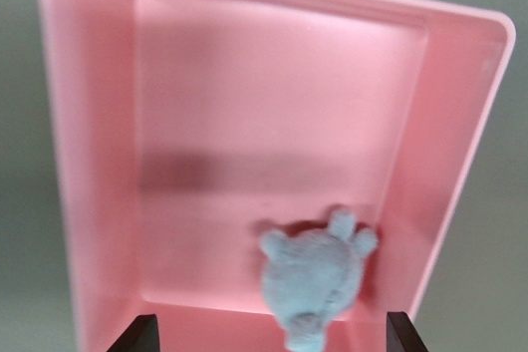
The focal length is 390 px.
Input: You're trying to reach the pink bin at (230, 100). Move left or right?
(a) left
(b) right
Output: a
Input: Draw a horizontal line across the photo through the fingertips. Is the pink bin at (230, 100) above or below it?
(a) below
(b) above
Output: b
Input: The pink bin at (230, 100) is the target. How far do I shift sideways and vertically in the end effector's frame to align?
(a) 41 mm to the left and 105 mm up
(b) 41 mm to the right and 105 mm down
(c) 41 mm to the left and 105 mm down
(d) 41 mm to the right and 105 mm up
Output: a
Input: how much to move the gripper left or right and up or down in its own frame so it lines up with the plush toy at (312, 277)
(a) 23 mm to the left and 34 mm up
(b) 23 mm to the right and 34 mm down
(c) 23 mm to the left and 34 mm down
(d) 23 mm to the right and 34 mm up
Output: b
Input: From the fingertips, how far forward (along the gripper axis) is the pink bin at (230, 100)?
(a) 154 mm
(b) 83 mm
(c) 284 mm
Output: a
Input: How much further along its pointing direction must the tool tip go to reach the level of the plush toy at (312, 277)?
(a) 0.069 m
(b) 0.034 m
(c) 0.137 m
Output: c
